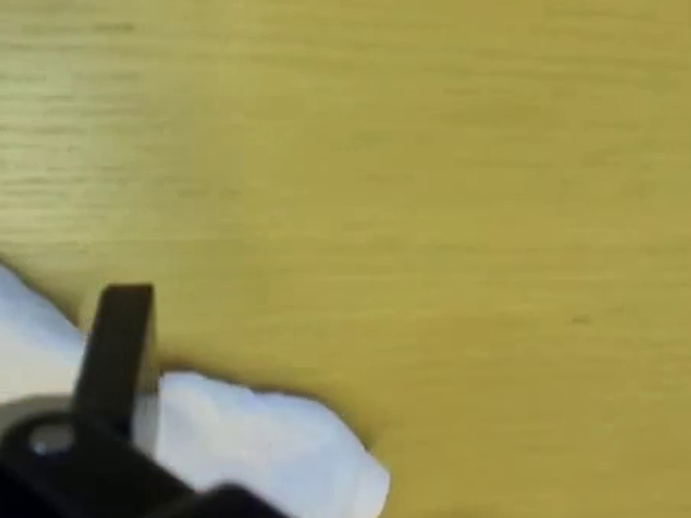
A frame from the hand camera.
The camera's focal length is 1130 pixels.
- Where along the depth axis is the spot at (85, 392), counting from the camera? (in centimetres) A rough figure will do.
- approx. 13 cm
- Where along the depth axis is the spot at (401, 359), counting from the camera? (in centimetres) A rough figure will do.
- approx. 40 cm
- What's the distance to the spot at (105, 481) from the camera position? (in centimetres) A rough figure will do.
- approx. 11 cm
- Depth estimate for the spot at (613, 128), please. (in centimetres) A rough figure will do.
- approx. 40 cm
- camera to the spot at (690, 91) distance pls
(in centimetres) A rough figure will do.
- approx. 41 cm
